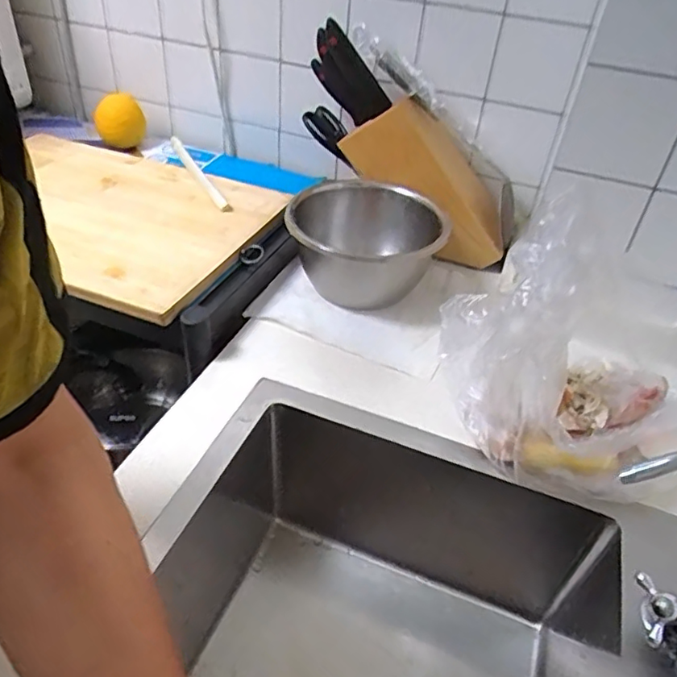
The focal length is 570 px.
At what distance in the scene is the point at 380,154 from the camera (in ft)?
2.478

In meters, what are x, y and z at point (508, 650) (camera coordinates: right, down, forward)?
(0.172, 0.316, 0.576)

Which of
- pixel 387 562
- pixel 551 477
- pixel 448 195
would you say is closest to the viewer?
pixel 551 477

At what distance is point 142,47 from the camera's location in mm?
882

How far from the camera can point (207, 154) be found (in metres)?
0.897

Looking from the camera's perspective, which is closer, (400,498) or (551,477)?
(551,477)

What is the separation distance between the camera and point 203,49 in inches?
32.64

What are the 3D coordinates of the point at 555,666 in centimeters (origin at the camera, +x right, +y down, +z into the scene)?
(21.0, 31.6, 54.8)

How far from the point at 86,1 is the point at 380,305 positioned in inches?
26.57

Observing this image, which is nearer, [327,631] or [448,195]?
[327,631]

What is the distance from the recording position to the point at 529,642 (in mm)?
582

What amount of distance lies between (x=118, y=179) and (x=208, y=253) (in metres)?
0.259

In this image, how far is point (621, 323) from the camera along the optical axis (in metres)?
0.633

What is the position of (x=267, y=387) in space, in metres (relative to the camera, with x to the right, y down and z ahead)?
(-0.073, 0.050, 0.582)

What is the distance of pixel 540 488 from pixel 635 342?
235 mm

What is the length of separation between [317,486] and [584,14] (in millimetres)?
633

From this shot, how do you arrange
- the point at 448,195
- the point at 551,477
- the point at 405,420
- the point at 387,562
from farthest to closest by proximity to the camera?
the point at 448,195 > the point at 387,562 > the point at 405,420 > the point at 551,477

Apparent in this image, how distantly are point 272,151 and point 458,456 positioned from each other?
584mm

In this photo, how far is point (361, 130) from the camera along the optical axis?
74.7 cm

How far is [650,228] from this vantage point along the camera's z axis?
69.5cm

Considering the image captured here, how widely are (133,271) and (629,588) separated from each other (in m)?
0.553

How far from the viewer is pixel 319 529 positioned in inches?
25.52

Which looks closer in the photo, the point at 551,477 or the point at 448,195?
the point at 551,477
